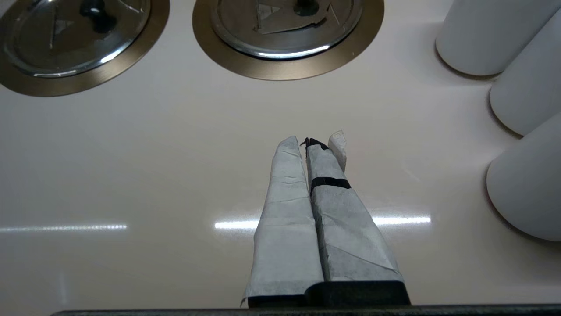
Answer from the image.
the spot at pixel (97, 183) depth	352 millimeters.
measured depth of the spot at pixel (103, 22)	457 millimeters.
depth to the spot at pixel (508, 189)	277 millimeters.
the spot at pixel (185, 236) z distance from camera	321 millimeters.
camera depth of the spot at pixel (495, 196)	296 millimeters.
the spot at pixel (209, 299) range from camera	296 millimeters.
